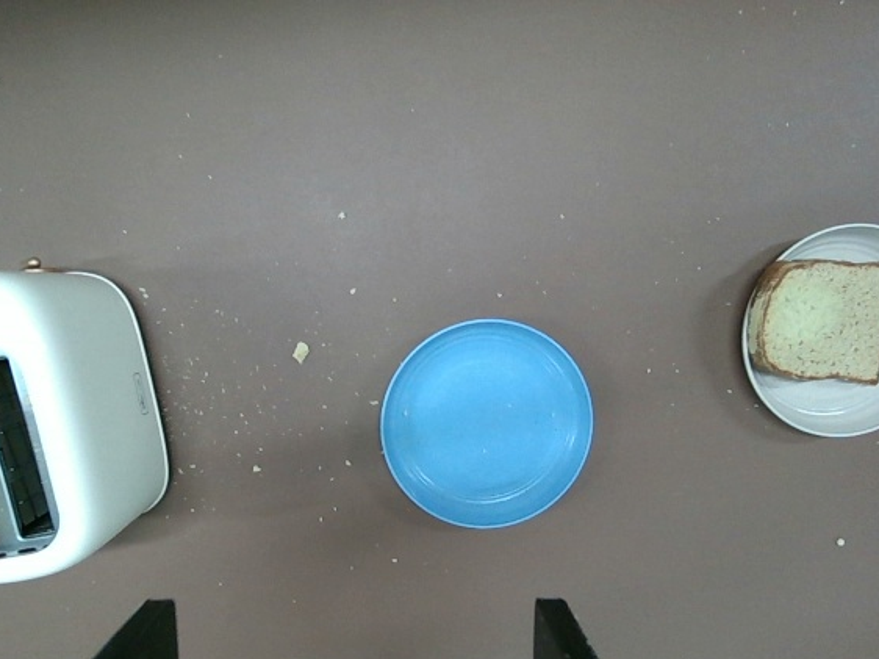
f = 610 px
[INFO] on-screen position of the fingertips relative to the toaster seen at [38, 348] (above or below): below
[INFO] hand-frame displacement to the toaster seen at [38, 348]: 234 mm to the left, 63 mm up, 252 mm forward
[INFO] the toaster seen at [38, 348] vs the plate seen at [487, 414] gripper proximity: the toaster
